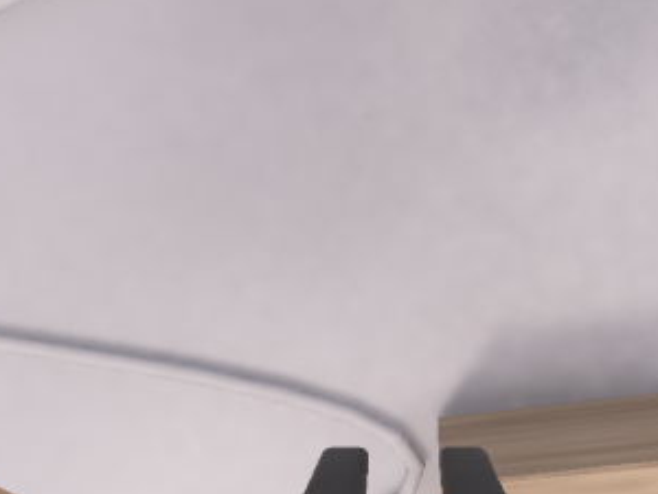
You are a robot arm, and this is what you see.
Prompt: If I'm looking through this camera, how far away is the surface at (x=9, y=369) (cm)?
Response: 24.6 centimeters

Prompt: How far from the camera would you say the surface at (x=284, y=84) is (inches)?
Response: 9.0 inches

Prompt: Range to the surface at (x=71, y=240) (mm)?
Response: 239 millimeters

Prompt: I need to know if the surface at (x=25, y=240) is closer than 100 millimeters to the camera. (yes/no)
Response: No

